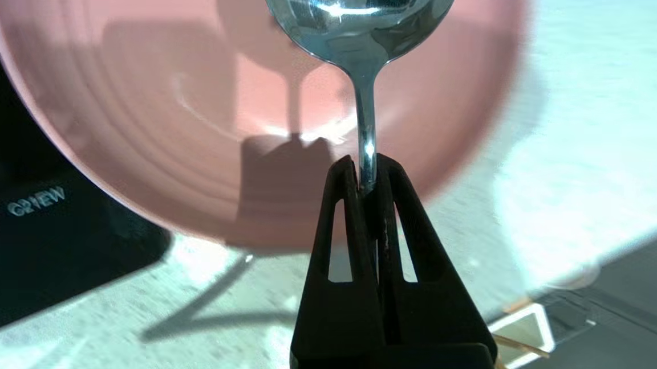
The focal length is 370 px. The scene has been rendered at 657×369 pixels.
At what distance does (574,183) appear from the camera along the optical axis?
19.0 cm

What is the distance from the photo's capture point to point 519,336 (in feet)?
1.803

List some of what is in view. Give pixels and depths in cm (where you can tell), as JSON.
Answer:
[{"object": "pale counter", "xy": [591, 93], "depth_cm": 18.6}, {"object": "pink plate", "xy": [151, 105]}, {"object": "black hob", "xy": [31, 217], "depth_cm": 15.4}, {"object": "shiny metal spoon", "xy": [356, 20]}]

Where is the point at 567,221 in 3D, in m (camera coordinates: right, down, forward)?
(0.124, 0.020, 0.191)

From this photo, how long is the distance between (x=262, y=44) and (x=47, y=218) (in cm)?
11.7

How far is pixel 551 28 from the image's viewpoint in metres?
0.181

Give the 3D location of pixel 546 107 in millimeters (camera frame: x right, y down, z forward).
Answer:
(108, -38, 184)

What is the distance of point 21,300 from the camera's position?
0.515 ft

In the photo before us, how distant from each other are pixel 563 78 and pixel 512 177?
0.055m

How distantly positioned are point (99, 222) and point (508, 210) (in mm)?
191

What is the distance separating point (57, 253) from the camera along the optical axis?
0.515ft

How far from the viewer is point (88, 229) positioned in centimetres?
15.8

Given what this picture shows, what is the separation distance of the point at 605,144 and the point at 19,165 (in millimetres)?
274

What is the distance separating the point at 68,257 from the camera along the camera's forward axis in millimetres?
158

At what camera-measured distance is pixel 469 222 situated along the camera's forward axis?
0.184m
